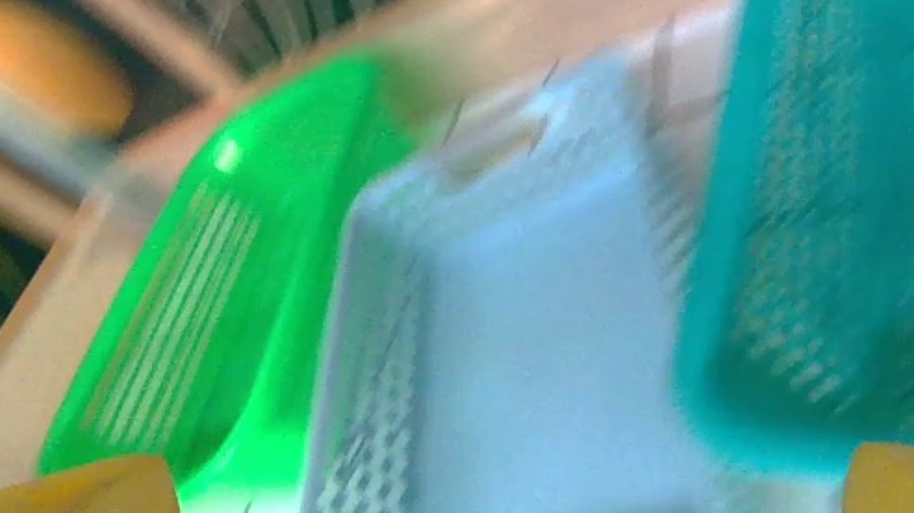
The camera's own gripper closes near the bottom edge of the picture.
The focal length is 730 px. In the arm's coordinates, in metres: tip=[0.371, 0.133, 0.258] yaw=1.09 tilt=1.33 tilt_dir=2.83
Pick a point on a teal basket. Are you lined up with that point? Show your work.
Teal basket: at (887, 293)
Spot straight below the gripper: below the image
Error right in the image ≈ 0.049 m
Error up in the image ≈ 0.166 m
Image right, in the arm's axes = (cos(yaw), sin(yaw)) = (cos(1.09), sin(1.09)) = (0.462, 0.887)
Image up, in the arm's axes = (-sin(yaw), cos(yaw)) = (-0.887, 0.462)
Move = error right * image right + error up * image up = 0.049 * (0.462, 0.887) + 0.166 * (-0.887, 0.462) = (-0.125, 0.120) m
New position = tip + move = (0.371, 0.133) + (-0.125, 0.120) = (0.246, 0.253) m
Distance to move = sqrt((-0.125)^2 + 0.120^2) = 0.173 m
Lined up (within 0.02 m)? 0.173 >= 0.02, so no
